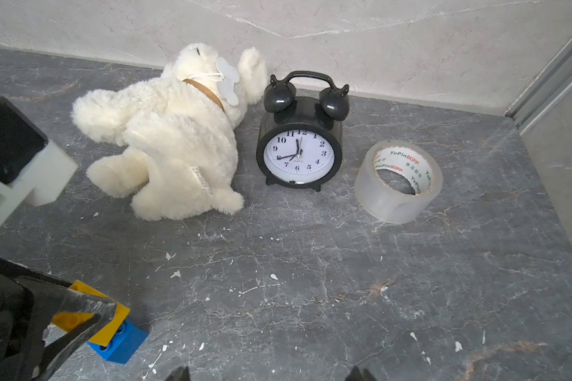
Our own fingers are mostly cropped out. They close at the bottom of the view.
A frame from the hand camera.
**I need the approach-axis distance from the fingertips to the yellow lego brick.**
8.5 centimetres.

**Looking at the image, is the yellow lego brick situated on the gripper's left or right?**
Left.

